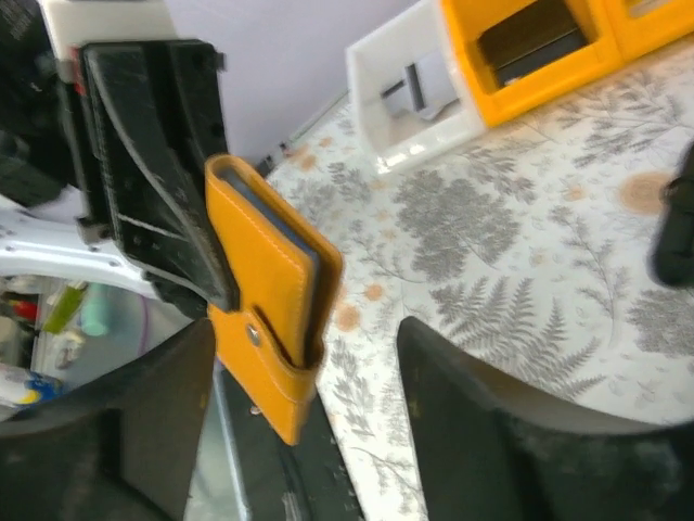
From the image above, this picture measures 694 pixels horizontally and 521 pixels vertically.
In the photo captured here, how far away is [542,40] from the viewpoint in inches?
19.99

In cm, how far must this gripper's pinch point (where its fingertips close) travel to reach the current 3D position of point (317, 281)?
1.4

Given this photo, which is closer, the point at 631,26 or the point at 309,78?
the point at 631,26

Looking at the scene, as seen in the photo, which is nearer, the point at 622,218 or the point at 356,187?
the point at 622,218

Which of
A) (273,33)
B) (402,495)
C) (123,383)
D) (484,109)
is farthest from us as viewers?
(273,33)

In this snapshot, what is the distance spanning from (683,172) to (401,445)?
303 millimetres

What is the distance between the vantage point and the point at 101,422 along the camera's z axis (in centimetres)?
6.6

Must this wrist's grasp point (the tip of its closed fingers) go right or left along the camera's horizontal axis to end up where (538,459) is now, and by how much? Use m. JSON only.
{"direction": "right", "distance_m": 0.037}

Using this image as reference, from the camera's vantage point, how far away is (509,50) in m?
0.528

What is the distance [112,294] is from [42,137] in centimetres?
58.6

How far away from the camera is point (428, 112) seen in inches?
21.51

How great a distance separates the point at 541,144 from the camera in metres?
0.460

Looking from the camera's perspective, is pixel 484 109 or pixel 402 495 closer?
pixel 402 495

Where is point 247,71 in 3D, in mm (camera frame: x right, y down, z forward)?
(-148, -282, 690)

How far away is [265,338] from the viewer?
179 mm

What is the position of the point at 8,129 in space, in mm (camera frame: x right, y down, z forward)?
(-203, -79, 264)

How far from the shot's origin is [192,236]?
0.197 m

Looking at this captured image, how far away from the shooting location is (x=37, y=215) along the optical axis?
1.521ft

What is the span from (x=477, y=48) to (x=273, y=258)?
1.619 feet

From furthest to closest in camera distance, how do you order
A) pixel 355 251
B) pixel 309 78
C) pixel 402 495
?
pixel 309 78
pixel 355 251
pixel 402 495

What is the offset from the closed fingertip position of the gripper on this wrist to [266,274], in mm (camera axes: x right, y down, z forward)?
(-15, -15, 16)

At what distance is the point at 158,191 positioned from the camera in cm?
19.6

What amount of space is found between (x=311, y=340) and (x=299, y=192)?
1.607 ft

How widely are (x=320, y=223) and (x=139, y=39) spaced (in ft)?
1.281

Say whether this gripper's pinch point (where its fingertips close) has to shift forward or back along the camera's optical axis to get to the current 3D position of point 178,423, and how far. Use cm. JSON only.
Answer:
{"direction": "back", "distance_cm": 4.4}

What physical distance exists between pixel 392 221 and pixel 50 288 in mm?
849

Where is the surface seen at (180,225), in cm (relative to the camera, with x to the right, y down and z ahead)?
(-7.4, -1.6, 20.3)
